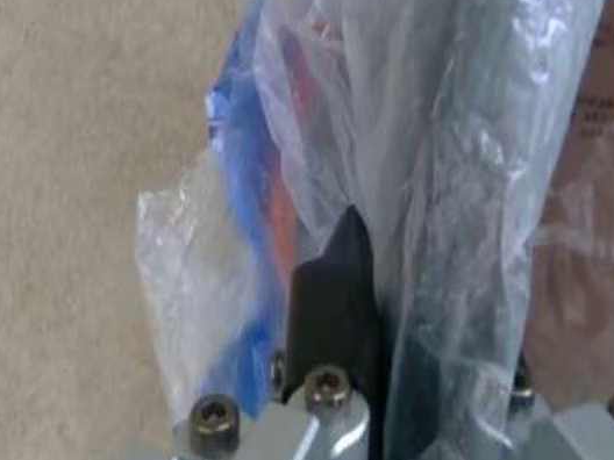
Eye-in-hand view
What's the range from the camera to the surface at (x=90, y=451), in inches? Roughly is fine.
Around 16 in

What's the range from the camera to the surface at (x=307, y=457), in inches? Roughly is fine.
Around 3 in

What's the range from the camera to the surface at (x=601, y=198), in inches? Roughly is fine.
Around 8 in

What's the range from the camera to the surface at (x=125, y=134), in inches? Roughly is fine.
Around 16 in

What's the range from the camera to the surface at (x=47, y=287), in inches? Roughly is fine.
Around 16 in

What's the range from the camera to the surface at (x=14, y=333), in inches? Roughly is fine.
Around 16 in

